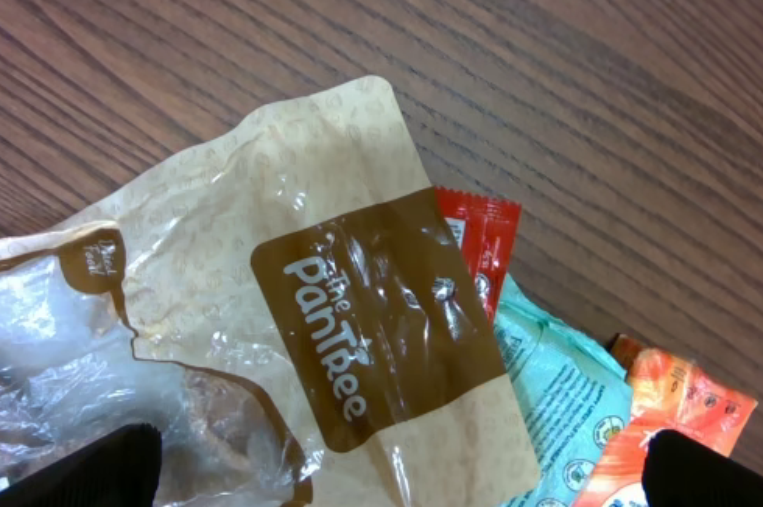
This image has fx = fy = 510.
To center on the packet at [684, 403], the arm must translate right.
The fingertips would draw even with the packet at [684, 403] after a forward move of 3 inches.
